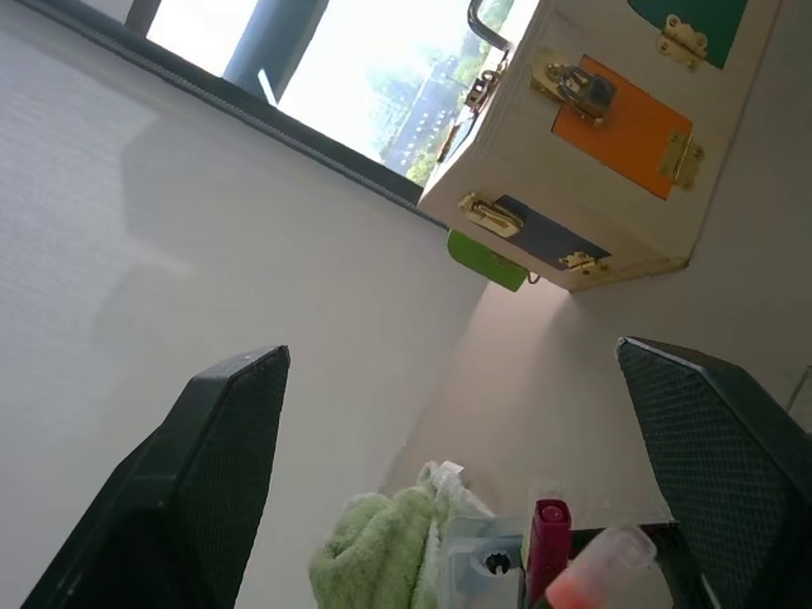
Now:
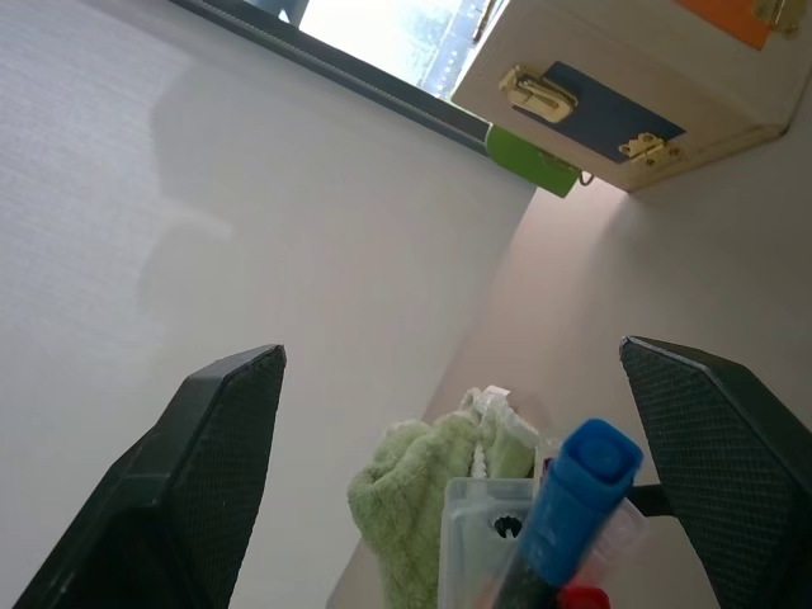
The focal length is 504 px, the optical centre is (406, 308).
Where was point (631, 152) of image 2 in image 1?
[569, 264]
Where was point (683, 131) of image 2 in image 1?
[609, 254]
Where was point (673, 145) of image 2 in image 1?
[602, 263]
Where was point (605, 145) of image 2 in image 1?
[548, 256]
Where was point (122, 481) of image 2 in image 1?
on the gripper
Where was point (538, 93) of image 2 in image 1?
[490, 215]
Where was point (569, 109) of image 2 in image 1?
[516, 229]
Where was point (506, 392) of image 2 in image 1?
[460, 469]
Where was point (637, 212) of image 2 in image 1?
[577, 310]
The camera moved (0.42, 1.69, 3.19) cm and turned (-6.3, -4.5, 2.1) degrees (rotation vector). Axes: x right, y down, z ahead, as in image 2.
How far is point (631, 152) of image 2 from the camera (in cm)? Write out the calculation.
In image 1: (569, 264)
Lens distortion: small
With the camera's turn undone = (569, 264) rotated by (6.3, 4.5, -2.1) degrees = (614, 198)
Shift in y = 198 - 152 = 46 px
Pixels from centre = 198 - 308 = -110 px
Depth = (focal length * move down - pixels from centre * move ahead) / shift = (504 * 1.69 - (-110) * 3.19) / 46 = (851.76 - (-350.9)) / 46 = 1202.66 / 46 = 26.1 cm
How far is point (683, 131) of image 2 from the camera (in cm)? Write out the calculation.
In image 1: (609, 254)
Lens distortion: small
With the camera's turn undone = (609, 254) rotated by (6.3, 4.5, -2.1) degrees = (658, 185)
Shift in y = 185 - 131 = 54 px
Pixels from centre = 185 - 308 = -123 px
Depth = (focal length * move down - pixels from centre * move ahead) / shift = (504 * 1.69 - (-123) * 3.19) / 54 = (851.76 - (-392.37)) / 54 = 1244.13 / 54 = 23.0 cm
